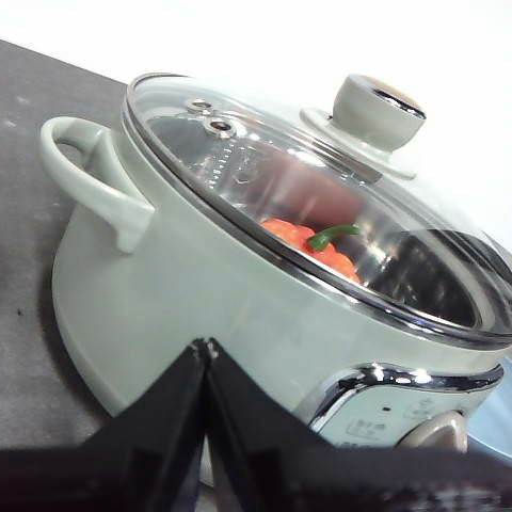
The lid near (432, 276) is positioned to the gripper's right.
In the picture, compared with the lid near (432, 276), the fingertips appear lower.
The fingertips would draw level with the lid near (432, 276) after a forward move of 6 inches.
